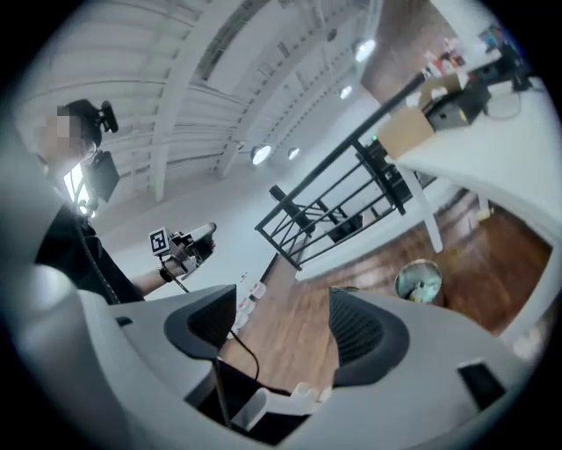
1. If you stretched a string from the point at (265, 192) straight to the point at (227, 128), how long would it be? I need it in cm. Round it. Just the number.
246
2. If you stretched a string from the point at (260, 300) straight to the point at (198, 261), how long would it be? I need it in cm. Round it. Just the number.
224
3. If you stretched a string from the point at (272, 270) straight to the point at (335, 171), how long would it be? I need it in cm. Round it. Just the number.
489
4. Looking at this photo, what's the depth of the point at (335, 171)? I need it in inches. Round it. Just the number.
214
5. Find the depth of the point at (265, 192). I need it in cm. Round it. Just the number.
465
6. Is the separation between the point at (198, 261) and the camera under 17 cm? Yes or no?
no
